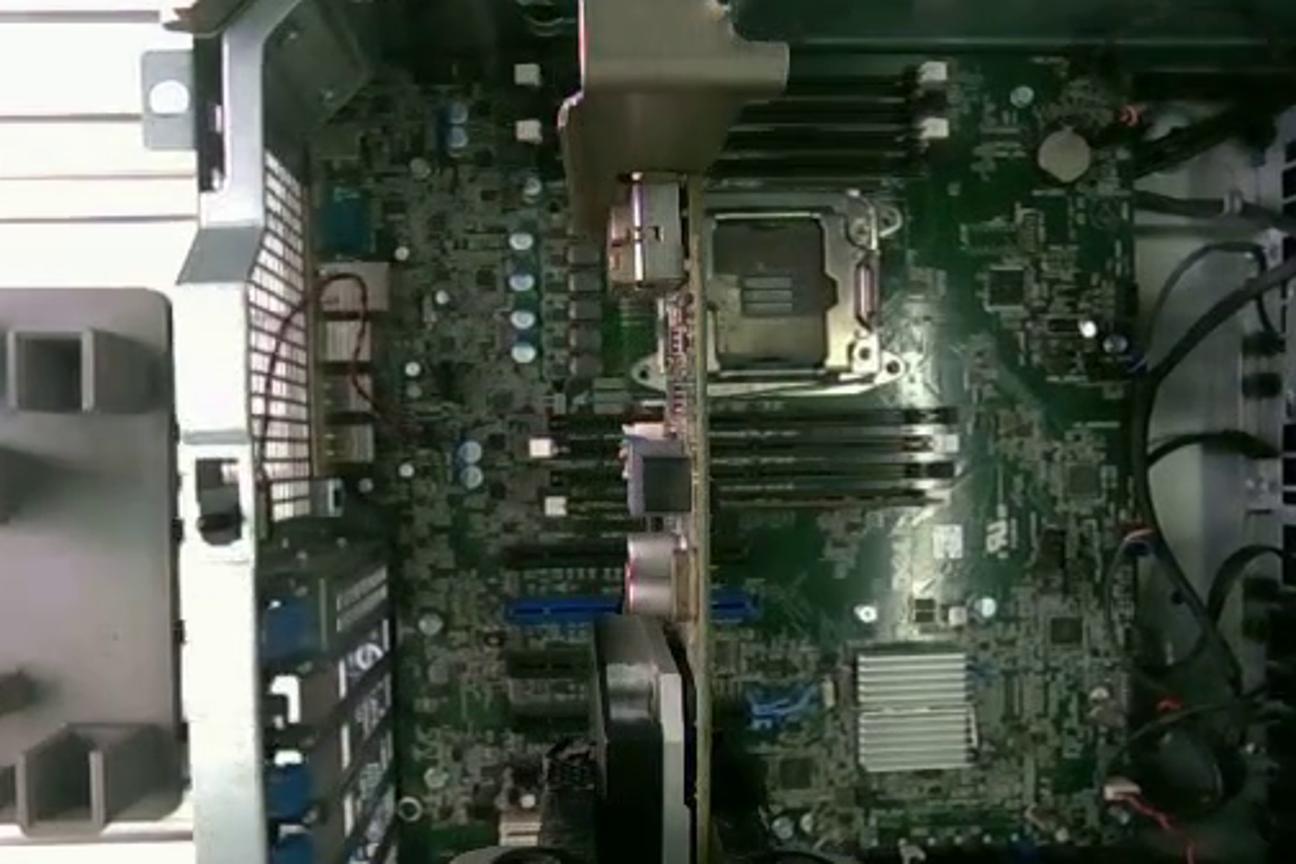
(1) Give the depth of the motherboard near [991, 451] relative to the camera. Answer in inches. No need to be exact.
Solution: Around 15 inches.
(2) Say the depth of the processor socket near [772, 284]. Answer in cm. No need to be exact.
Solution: 38 centimetres, roughly.
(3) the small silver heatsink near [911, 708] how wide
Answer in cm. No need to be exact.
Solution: Roughly 4 centimetres.
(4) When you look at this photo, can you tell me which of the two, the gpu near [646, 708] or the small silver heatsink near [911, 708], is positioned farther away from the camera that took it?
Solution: The small silver heatsink is deeper.
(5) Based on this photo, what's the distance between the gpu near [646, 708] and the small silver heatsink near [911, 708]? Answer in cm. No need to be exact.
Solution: Close to 27 centimetres.
